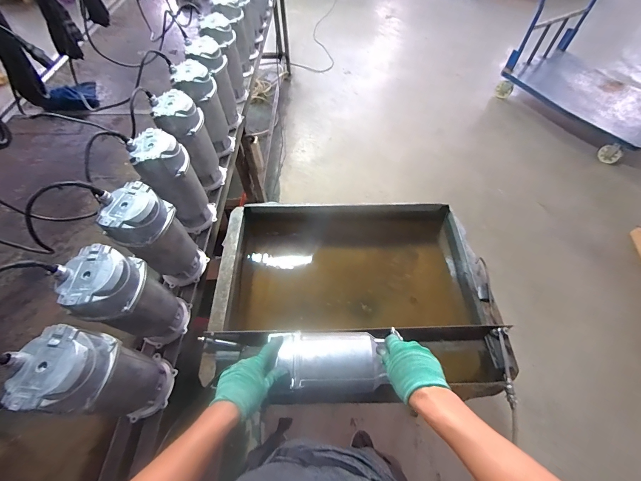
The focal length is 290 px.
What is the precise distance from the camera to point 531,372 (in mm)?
1530

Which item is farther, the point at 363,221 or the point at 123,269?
the point at 363,221

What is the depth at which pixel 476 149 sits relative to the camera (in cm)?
245.1

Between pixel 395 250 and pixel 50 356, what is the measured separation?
0.974 metres

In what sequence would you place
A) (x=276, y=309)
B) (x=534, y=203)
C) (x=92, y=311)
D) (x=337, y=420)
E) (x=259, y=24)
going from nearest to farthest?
(x=92, y=311), (x=276, y=309), (x=337, y=420), (x=259, y=24), (x=534, y=203)

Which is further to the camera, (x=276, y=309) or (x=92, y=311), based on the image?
(x=276, y=309)

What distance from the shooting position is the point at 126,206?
61.4cm

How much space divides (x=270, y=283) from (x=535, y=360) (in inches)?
58.70

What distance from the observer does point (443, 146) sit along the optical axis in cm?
248.0

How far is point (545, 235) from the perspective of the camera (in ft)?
5.963

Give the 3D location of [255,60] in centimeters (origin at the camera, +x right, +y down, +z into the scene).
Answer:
(-33.6, -92.7, 148.9)

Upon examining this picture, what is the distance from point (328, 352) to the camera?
0.609 meters

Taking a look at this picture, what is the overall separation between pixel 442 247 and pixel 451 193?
55.95 inches

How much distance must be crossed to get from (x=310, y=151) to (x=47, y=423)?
2.122 metres

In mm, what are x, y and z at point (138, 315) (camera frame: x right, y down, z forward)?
(-387, 160, 614)

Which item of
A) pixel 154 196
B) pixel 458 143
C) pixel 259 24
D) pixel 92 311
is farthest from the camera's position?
pixel 458 143

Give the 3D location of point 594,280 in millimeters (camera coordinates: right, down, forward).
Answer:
(1559, 229, 1648)

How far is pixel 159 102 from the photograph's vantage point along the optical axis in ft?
2.633

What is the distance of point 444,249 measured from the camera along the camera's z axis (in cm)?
101.3

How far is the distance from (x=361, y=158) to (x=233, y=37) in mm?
1351

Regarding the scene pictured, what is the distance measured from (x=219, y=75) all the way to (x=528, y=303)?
1.949m

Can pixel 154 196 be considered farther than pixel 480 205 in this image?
No

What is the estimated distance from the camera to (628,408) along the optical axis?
53.78 inches
